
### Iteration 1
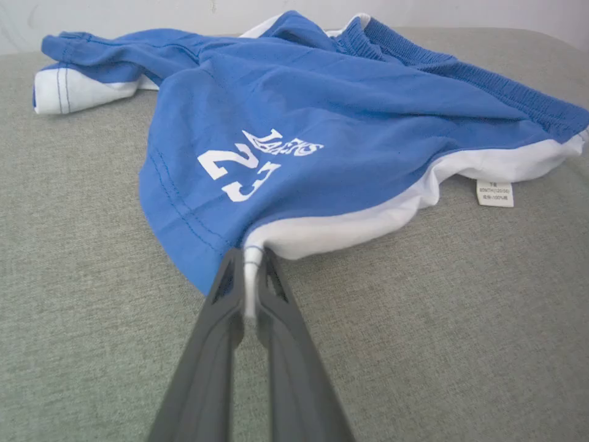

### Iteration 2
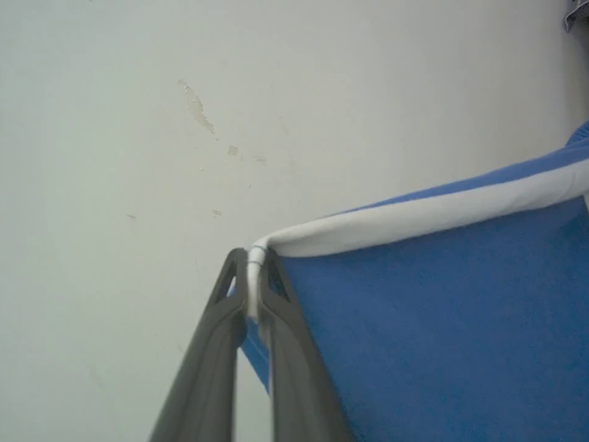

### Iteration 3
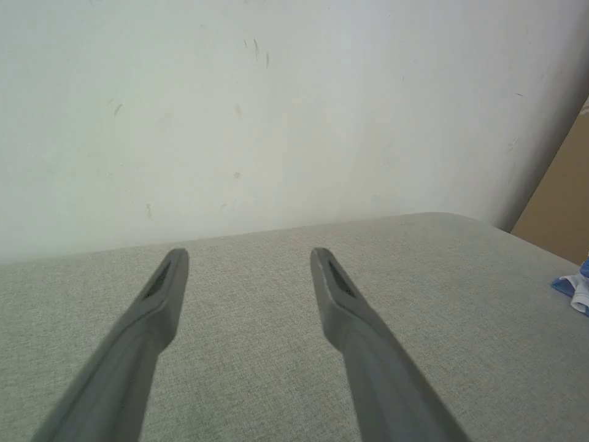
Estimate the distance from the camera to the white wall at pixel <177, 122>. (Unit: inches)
14.3
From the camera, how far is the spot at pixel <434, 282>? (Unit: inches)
13.3
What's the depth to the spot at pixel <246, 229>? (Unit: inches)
19.6
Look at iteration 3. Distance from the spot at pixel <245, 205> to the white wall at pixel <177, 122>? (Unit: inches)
6.4
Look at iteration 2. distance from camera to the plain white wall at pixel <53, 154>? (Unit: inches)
15.2
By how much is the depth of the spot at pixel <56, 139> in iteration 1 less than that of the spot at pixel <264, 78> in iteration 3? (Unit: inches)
8.6
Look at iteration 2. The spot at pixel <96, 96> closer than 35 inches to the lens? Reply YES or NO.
YES
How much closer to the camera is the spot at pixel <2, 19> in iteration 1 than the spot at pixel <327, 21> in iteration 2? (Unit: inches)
9.2
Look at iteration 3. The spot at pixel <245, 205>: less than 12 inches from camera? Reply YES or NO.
NO
